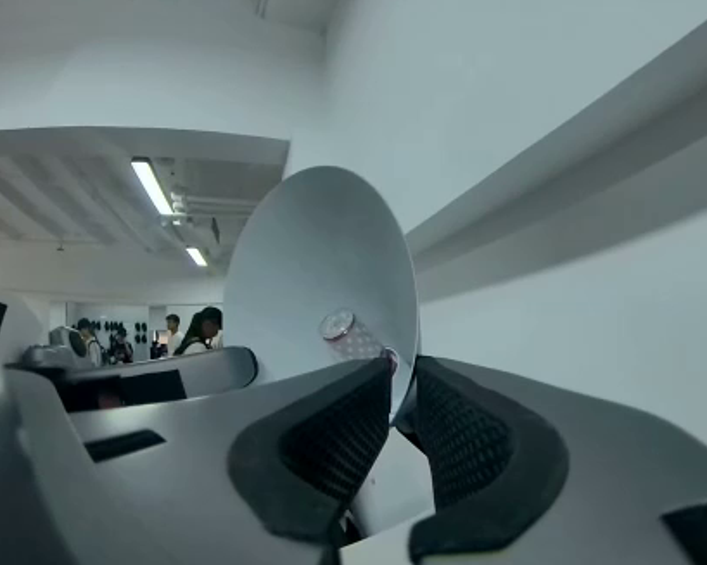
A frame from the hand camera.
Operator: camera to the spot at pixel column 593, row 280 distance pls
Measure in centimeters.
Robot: Roughly 32.6 cm
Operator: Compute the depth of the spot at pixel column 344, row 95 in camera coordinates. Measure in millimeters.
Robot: Roughly 910 mm
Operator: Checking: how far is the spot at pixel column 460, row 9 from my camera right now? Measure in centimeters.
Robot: Roughly 30.7 cm
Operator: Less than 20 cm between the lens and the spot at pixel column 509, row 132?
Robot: No
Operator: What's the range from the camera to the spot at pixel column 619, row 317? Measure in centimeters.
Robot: Roughly 28.8 cm
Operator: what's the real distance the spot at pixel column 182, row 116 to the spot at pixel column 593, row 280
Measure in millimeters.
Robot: Roughly 1514 mm
